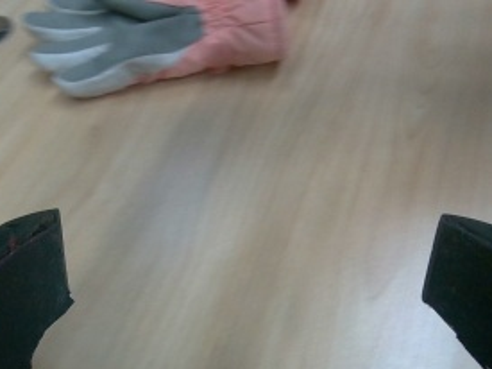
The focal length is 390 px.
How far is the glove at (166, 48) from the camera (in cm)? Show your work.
Physical span ~ 19.8 cm
Edges: (34, 48), (283, 48)
Span in pixels = 283 - 34 = 249 px
Depth = focal length * physical span / span in pixels = 390 * 19.8 / 249 = 31.0 cm
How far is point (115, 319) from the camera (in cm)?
22.6
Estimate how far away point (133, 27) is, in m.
0.299
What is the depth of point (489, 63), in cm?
30.5
